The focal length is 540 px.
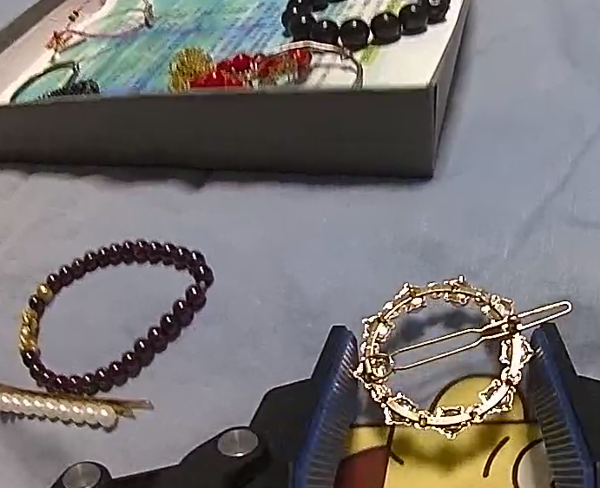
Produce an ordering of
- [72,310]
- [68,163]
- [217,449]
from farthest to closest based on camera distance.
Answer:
1. [68,163]
2. [72,310]
3. [217,449]

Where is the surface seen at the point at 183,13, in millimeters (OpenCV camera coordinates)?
(-81, -143, 316)

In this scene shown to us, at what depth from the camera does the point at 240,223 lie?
17.3 cm

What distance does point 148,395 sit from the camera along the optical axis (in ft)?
0.48

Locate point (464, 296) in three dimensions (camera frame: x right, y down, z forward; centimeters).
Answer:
(4.0, 1.3, 12.6)

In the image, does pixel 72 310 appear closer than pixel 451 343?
No

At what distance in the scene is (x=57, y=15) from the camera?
0.34 meters

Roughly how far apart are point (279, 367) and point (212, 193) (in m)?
0.07

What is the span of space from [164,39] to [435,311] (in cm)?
23.8

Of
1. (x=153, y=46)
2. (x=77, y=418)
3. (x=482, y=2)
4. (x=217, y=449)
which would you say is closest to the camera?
(x=217, y=449)

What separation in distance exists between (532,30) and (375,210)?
13.9 centimetres

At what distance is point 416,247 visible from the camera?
0.493 feet

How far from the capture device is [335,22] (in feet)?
0.79

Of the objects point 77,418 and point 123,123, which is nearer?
point 77,418

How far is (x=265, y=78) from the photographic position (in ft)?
0.75

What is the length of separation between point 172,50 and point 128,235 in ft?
0.47

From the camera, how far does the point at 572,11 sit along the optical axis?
0.761ft

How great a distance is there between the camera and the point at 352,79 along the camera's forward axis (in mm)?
218

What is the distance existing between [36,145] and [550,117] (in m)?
0.22

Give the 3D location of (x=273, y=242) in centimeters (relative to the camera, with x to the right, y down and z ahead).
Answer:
(-0.8, 0.0, 16.4)

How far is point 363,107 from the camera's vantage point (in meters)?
0.15

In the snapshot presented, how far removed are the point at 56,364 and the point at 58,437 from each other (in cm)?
2.4

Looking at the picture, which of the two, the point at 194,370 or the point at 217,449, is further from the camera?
the point at 194,370
